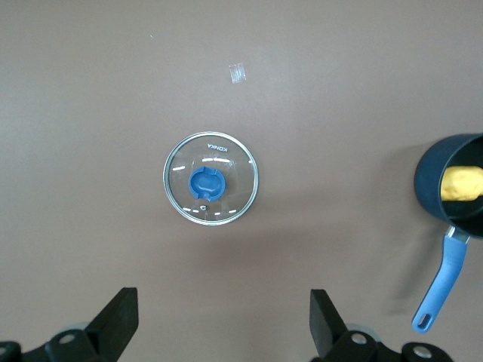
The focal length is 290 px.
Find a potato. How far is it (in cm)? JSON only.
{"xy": [462, 183], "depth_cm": 47.5}
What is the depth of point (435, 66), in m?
0.49
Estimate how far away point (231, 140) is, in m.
0.52
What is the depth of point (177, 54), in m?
0.50
